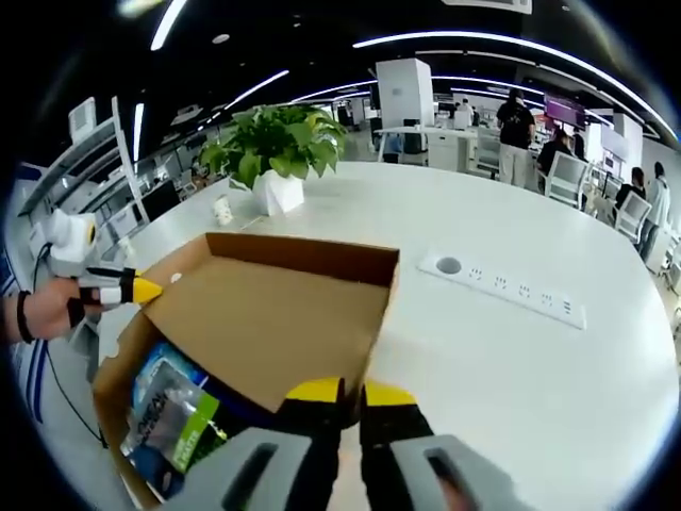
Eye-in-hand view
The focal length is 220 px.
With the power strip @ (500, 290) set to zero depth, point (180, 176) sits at 3376 mm.
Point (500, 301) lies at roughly 257 mm from the camera.
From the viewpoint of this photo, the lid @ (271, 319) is 179 mm away.
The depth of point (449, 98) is 4183 mm.
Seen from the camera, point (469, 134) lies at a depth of 2264 mm.
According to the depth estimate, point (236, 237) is 257 mm from the camera.
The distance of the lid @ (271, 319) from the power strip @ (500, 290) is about 300 mm.
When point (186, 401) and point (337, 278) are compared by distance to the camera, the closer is point (186, 401).
